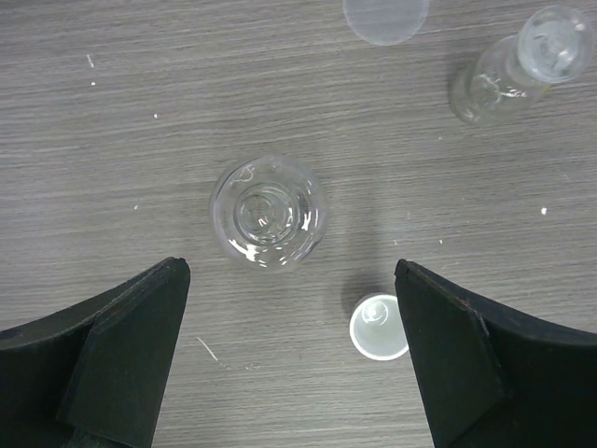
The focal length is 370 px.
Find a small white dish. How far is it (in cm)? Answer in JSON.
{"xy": [376, 329], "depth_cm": 26.0}
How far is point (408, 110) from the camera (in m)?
0.276
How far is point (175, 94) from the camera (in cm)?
28.2
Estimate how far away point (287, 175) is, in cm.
22.8
